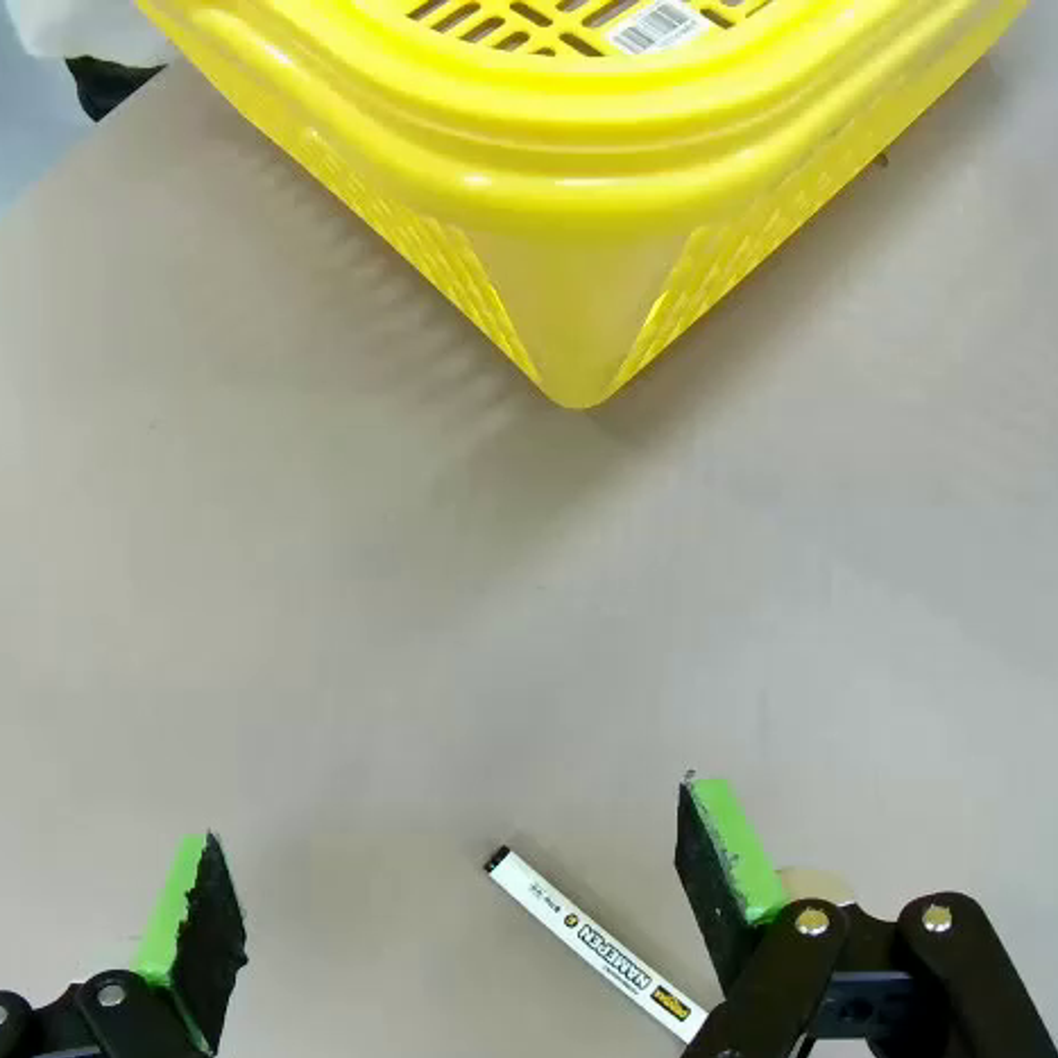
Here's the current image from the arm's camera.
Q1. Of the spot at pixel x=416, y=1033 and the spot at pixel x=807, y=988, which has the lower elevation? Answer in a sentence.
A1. The one that's lower is the spot at pixel x=416, y=1033.

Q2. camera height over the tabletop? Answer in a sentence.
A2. The lens's height over the tabletop is 25cm.

